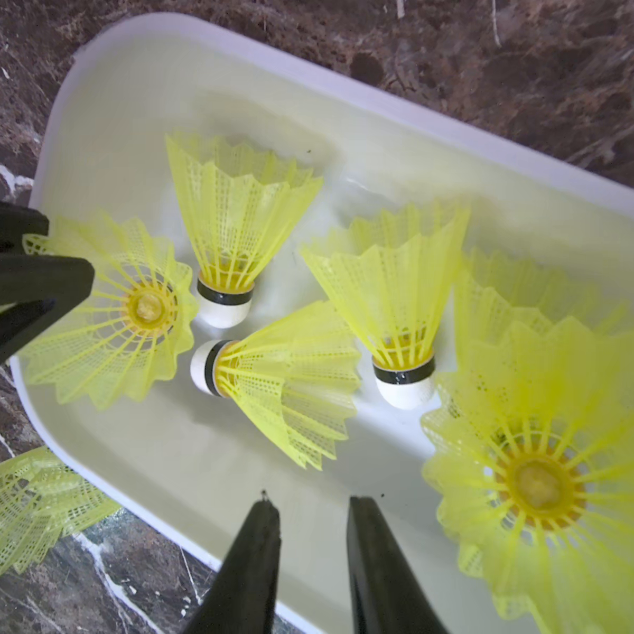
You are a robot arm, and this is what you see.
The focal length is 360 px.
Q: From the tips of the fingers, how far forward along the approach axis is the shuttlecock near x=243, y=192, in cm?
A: about 8.0 centimeters
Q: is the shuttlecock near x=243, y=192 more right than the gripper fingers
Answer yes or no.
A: no
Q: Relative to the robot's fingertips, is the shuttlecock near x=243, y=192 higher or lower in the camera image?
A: higher
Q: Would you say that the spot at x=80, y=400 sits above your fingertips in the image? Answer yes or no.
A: yes
